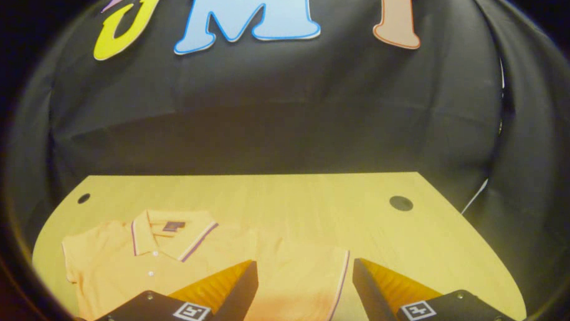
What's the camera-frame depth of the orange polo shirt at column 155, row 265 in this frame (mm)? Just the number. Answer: 212
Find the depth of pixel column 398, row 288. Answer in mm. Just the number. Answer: 80
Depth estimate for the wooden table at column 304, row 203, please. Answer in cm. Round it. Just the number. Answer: 37
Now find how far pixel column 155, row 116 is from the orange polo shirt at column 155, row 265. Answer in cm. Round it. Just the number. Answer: 40
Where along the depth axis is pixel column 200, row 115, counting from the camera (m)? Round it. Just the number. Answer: 0.43
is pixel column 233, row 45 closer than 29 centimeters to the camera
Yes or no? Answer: No
